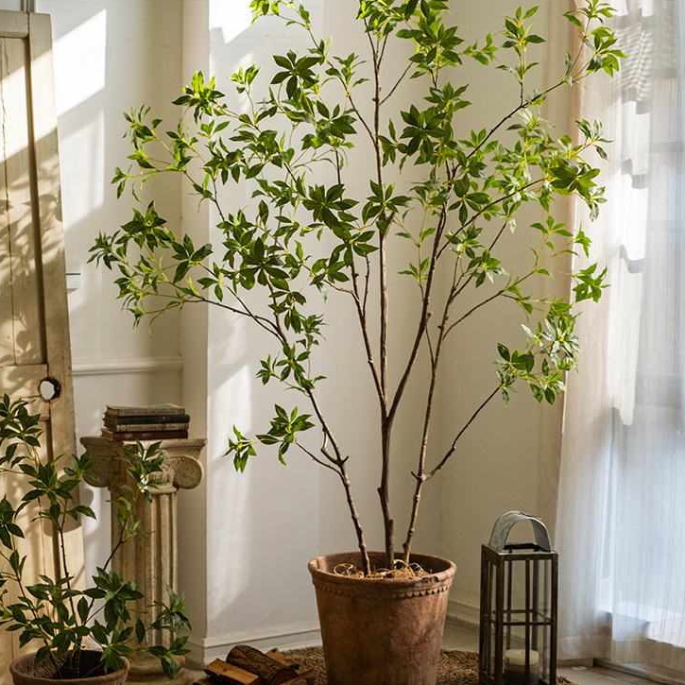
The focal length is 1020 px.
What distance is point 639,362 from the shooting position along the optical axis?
3244 mm

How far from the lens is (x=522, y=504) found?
3819mm

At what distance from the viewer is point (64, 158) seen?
328 cm

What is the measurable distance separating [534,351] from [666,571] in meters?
0.92

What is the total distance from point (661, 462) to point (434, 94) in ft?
4.52

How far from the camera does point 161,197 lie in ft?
11.5

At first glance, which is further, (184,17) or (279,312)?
(184,17)

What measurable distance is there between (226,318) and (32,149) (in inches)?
32.2

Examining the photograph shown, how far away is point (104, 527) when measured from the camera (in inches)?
132

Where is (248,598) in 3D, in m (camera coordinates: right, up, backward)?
(-0.32, -0.89, -3.54)

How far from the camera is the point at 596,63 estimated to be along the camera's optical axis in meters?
2.72

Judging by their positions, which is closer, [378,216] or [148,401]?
[378,216]

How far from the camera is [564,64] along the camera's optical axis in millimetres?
3414

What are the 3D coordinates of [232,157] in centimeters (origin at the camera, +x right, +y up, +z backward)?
(-30, 51, -282)

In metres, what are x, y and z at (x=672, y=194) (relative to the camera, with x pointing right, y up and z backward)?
(1.01, 0.46, -3.16)

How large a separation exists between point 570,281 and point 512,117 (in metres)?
0.90

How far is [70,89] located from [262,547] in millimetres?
1659

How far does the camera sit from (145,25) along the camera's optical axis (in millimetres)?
3446

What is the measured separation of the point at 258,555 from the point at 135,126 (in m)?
1.53

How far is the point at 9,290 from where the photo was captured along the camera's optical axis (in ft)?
10.0
